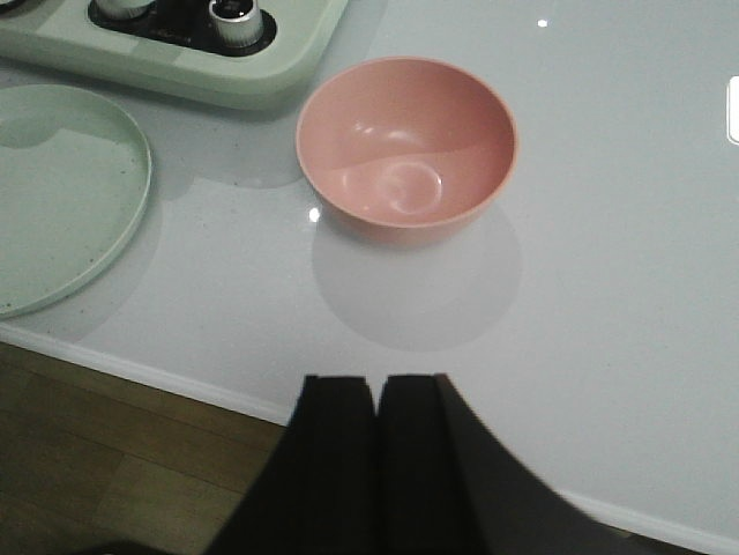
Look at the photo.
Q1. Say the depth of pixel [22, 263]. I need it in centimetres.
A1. 36.2 centimetres

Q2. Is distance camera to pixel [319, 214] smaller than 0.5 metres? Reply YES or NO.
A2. YES

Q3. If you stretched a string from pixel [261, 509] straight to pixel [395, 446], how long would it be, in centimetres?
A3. 2.4 centimetres

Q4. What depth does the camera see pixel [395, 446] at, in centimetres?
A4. 8.9 centimetres

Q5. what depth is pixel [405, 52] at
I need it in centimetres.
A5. 47.1 centimetres

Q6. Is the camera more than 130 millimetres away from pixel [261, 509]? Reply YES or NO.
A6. NO

